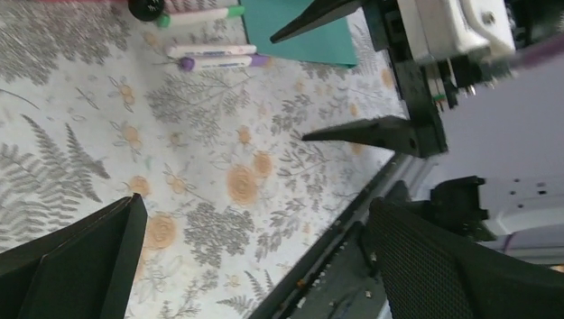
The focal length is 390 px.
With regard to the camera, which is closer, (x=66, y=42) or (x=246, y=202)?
(x=66, y=42)

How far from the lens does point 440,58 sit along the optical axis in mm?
189

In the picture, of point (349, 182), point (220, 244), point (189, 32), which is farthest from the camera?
point (349, 182)

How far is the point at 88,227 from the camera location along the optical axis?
0.341 feet

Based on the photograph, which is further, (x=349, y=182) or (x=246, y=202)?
(x=349, y=182)

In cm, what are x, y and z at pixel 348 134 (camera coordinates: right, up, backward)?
(5.0, 1.9, -29.5)

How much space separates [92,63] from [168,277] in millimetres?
179

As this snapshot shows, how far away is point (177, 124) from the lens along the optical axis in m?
0.344

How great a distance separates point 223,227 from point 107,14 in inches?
8.28

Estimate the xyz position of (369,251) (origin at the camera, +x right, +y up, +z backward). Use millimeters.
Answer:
(119, -127, -543)

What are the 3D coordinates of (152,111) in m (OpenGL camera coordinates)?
(-0.111, 0.041, -0.326)

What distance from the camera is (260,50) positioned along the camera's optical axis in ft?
1.500

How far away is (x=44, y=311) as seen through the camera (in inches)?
3.10

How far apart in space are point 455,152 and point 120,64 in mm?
735

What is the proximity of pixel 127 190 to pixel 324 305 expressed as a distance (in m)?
0.273

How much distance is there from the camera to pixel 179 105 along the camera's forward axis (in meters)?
0.349

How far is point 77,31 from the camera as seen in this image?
0.941 ft

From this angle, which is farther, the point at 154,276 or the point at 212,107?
the point at 212,107

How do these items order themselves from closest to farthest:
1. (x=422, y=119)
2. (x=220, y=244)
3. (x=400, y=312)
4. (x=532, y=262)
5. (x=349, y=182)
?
(x=400, y=312), (x=422, y=119), (x=220, y=244), (x=349, y=182), (x=532, y=262)

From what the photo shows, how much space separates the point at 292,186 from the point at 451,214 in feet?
0.730

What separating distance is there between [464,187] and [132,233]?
1.617 ft

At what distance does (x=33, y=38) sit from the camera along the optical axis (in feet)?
0.854

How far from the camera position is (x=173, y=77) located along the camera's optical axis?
351mm
